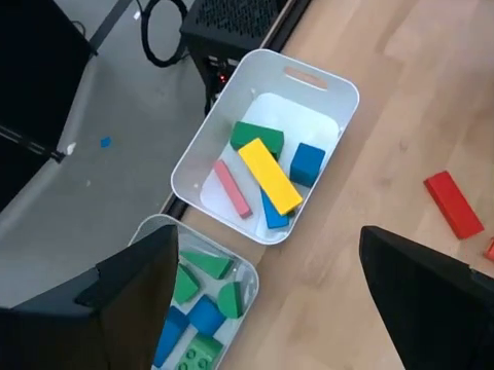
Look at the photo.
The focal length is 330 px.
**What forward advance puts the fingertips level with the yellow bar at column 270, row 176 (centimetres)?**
25.3 centimetres

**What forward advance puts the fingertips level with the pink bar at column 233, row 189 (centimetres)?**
27.2 centimetres

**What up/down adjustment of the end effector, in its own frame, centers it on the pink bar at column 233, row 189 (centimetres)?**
8.0 centimetres down

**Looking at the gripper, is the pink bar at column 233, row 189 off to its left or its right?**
left

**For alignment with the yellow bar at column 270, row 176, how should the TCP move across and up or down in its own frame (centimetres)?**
2.2 centimetres right, 5.7 centimetres down

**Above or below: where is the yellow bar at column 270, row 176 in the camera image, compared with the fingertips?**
above

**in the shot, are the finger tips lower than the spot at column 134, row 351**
no

